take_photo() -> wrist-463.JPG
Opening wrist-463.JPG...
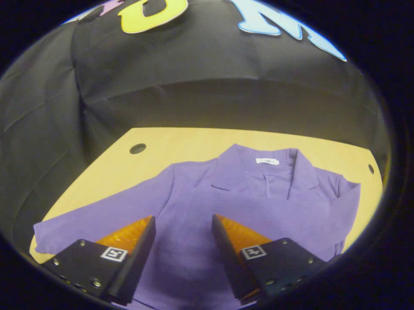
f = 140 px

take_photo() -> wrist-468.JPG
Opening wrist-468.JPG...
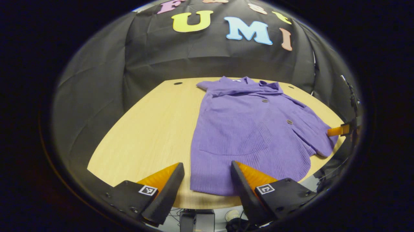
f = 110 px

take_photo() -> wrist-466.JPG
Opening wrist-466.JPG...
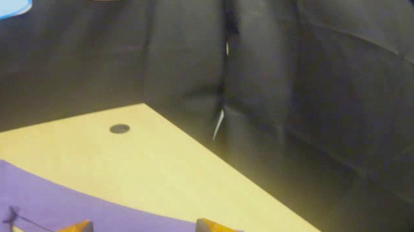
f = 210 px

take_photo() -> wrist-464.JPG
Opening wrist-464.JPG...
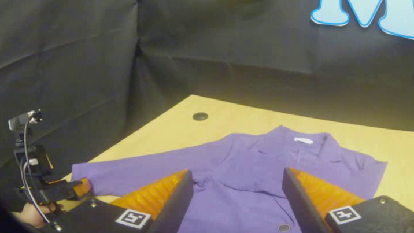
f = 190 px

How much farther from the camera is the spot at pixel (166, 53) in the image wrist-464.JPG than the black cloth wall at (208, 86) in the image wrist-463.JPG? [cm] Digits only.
43.7
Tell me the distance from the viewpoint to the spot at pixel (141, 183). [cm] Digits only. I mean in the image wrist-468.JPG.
7.1
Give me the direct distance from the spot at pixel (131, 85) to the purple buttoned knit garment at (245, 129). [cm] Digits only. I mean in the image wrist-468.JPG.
107.6
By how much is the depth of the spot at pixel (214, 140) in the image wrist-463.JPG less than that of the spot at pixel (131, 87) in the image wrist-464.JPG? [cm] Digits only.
56.3
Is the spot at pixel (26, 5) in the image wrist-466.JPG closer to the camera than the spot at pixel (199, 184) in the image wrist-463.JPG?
No
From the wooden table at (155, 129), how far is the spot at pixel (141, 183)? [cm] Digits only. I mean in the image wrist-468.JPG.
19.6
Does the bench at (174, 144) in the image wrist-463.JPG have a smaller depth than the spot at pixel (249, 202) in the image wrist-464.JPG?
No
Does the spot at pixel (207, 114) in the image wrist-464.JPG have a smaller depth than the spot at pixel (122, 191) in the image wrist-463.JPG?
No
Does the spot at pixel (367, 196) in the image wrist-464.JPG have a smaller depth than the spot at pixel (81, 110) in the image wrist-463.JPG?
Yes
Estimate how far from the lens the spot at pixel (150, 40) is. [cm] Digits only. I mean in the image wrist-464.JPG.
80.6
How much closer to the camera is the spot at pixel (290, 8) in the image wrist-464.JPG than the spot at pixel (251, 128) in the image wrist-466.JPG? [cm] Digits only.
20.5
